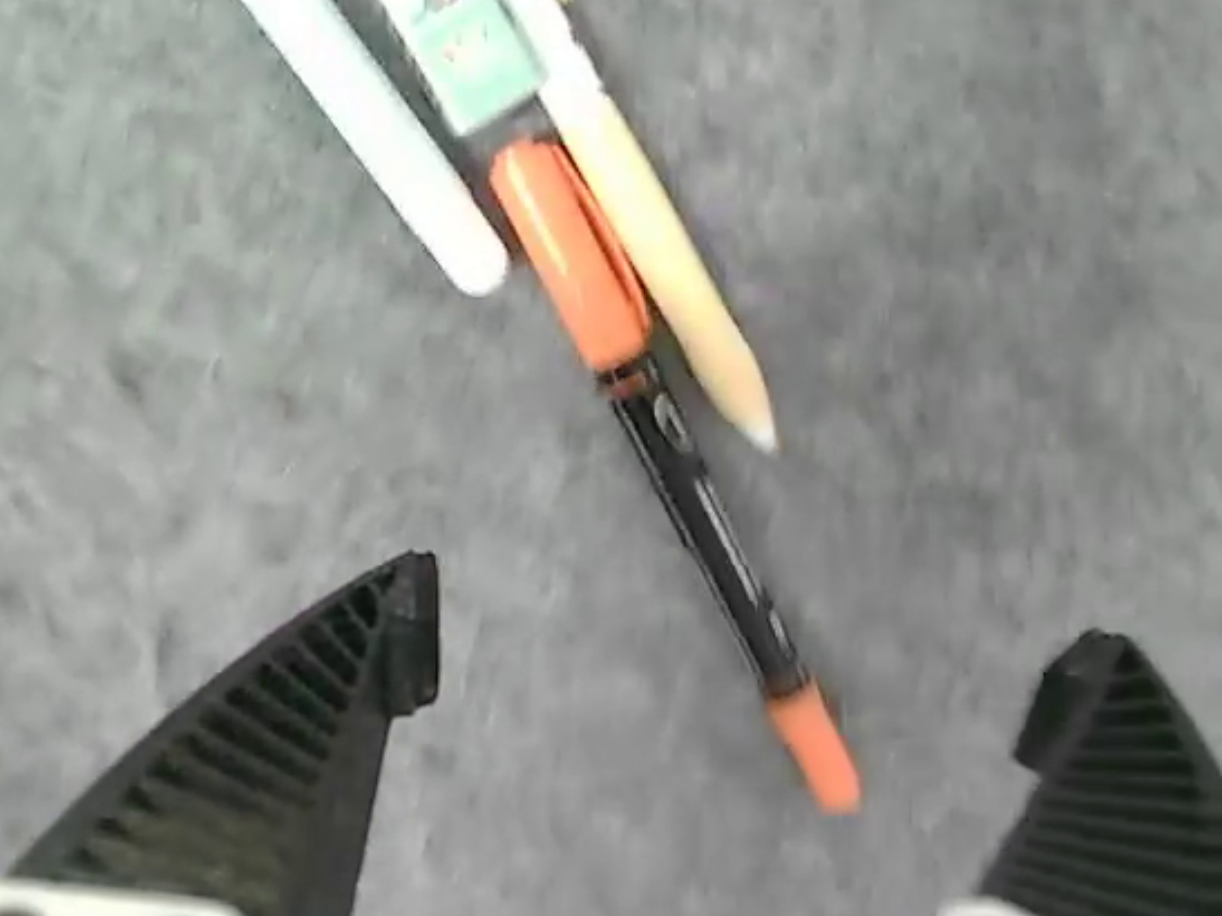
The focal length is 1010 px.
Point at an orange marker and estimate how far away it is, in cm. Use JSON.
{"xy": [573, 255], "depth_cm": 18.1}
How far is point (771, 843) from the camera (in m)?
0.212
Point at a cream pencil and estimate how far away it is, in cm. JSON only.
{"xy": [664, 289], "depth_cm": 18.7}
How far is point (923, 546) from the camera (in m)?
0.205
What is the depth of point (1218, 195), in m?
0.197
